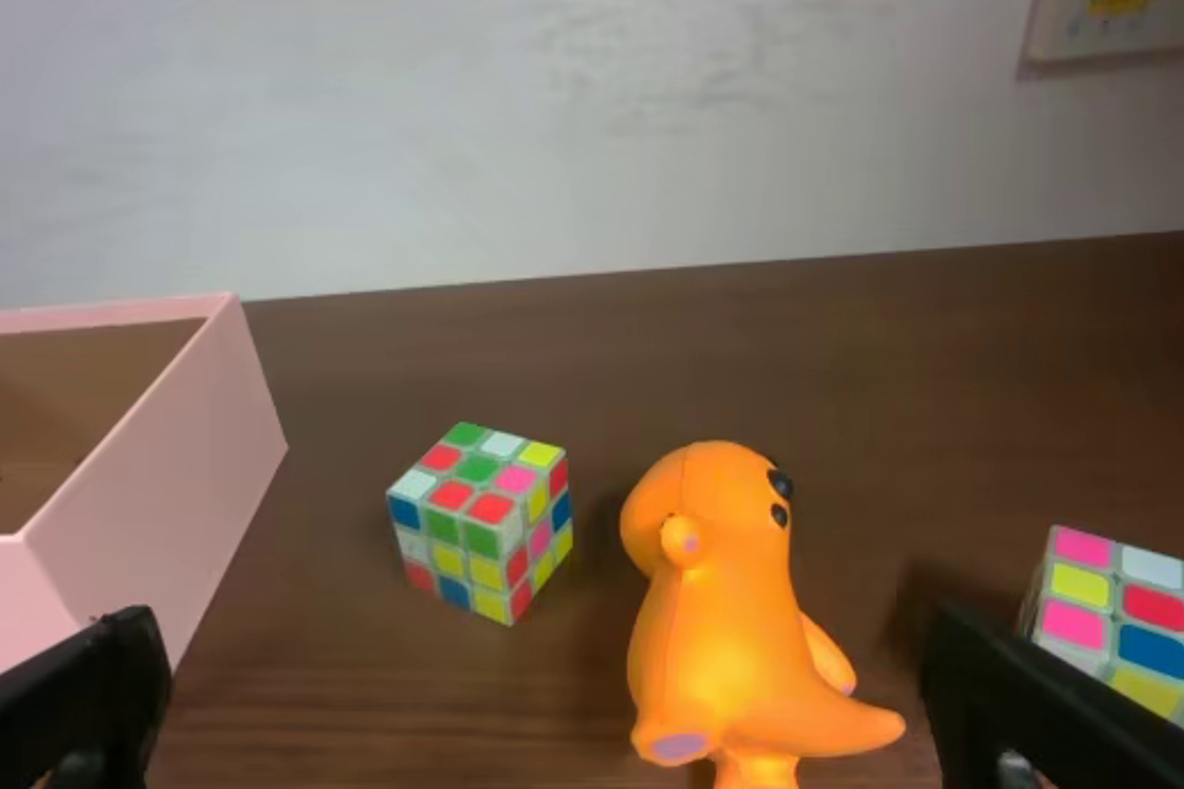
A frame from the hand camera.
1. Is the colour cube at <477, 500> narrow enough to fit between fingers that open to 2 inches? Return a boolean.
False
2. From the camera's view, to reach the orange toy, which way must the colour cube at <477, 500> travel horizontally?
Right.
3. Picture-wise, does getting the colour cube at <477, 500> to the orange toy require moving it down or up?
Down.
